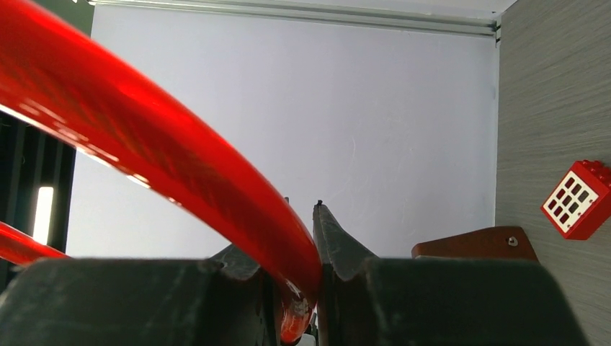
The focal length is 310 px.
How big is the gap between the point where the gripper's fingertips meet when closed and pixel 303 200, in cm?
56.8

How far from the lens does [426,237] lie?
0.72 m

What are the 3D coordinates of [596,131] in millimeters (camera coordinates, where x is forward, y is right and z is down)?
(443, 415, -61)

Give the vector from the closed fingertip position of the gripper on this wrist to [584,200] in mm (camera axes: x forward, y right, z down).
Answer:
(269, 379, 19)

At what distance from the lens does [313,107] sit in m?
0.73

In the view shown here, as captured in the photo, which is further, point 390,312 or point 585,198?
point 585,198

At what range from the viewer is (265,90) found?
2.376 ft

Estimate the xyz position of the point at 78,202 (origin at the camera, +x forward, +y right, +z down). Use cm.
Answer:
(69.6, -51.6, 6.5)

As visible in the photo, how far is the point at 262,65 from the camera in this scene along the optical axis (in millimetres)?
726

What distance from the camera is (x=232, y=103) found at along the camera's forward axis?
72.0 centimetres

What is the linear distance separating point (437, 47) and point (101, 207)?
86.9 centimetres

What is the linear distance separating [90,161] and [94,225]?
144 millimetres

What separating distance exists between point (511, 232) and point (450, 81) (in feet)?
1.23

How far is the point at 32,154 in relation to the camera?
1891mm

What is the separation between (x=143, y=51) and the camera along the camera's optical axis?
0.72 m

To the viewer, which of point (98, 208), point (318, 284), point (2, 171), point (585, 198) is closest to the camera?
point (318, 284)

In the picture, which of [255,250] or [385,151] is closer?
[255,250]

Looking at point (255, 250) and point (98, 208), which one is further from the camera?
point (98, 208)

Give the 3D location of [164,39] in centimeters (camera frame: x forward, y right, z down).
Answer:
(72.1, -33.3, -31.4)

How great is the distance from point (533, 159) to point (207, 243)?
26.61 inches

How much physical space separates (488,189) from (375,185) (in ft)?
0.85

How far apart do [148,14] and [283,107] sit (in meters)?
0.38

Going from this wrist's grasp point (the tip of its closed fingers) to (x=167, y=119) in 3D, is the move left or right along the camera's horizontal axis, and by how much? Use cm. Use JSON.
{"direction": "left", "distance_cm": 2.1}

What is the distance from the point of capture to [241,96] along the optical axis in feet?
2.37

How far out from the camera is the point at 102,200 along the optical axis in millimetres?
699

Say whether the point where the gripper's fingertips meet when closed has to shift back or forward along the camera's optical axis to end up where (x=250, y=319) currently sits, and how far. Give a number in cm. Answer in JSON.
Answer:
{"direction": "back", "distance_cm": 9.1}

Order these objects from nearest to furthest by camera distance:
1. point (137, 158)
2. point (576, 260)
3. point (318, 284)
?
point (137, 158) → point (318, 284) → point (576, 260)
